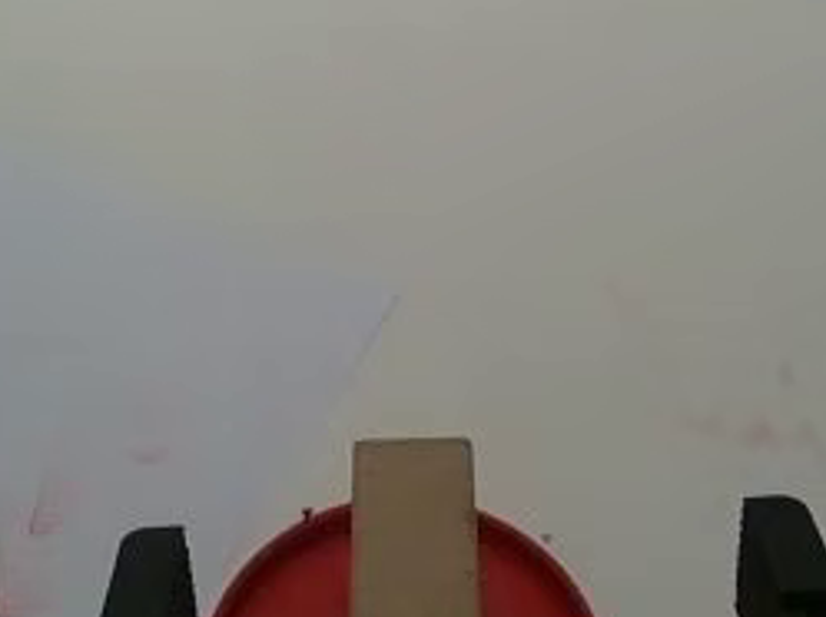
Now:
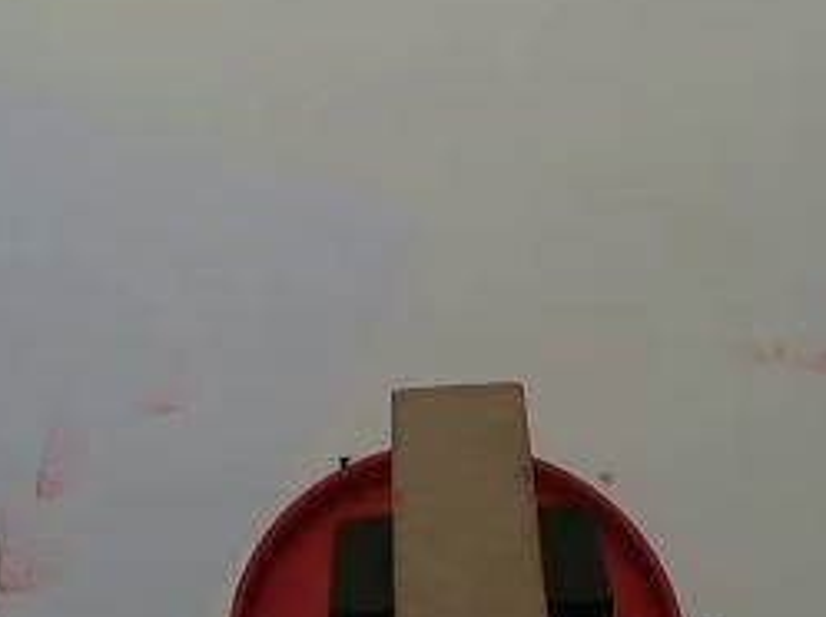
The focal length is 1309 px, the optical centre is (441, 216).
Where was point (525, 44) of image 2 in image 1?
[502, 126]
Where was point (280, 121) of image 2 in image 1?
[270, 193]
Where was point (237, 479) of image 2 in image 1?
[210, 525]
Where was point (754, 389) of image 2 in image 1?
[690, 459]
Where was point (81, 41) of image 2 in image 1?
[92, 112]
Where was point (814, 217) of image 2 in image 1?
[759, 298]
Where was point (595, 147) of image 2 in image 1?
[560, 226]
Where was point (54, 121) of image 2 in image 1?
[64, 187]
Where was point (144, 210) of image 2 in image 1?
[141, 273]
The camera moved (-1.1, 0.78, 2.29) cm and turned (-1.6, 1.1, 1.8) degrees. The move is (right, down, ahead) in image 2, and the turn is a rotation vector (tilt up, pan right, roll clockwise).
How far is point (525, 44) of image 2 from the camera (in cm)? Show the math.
Match in image 1: (502, 126)
Lens distortion: small
Without the rotation = (502, 126) rotated by (1.6, -1.1, -1.8) degrees = (474, 88)
Disparity in x = 474 - 525 = -51 px
Pixels from centre = 474 - 441 = 33 px
Depth = (focal length * move right - pixels from centre * move ahead) / disparity = (1309 * (-1.1) - 33 * 2.29) / (-51) = (-1439.9 - 75.57) / (-51) = -1515.47 / (-51) = 29.7 cm
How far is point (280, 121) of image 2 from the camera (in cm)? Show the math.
Match in image 1: (270, 193)
Lens distortion: small
Without the rotation = (270, 193) rotated by (1.6, -1.1, -1.8) degrees = (243, 162)
Disparity in y = 162 - 121 = 41 px
Pixels from centre = 162 - 216 = -54 px
Depth = (focal length * move down - pixels from centre * move ahead) / disparity = (1309 * 0.78 - (-54) * 2.29) / 41 = (1021.02 - (-123.66)) / 41 = 1144.68 / 41 = 27.9 cm
